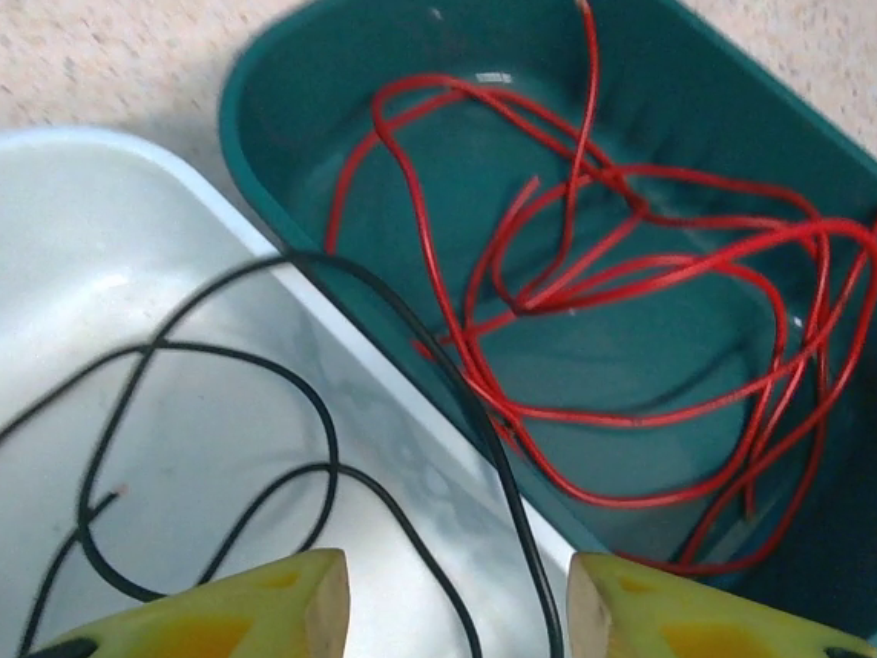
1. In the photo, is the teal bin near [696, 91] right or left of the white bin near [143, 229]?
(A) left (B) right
B
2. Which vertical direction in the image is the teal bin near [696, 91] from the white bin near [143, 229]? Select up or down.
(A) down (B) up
B
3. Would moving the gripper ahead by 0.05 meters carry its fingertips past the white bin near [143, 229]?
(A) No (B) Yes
A
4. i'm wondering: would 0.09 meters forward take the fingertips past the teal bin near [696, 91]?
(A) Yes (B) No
B
